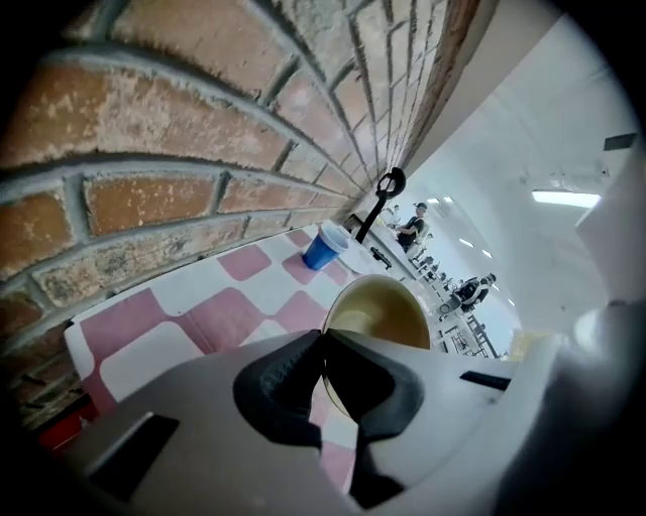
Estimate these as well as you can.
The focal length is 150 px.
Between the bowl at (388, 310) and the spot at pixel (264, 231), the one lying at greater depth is the spot at pixel (264, 231).
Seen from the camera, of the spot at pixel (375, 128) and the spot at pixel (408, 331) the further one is the spot at pixel (375, 128).
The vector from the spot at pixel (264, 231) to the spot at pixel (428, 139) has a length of 102.5 cm.
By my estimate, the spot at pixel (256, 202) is 19.8 cm from the camera.
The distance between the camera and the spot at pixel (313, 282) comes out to 30.6 cm.
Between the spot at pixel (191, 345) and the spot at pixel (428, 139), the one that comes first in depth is the spot at pixel (191, 345).
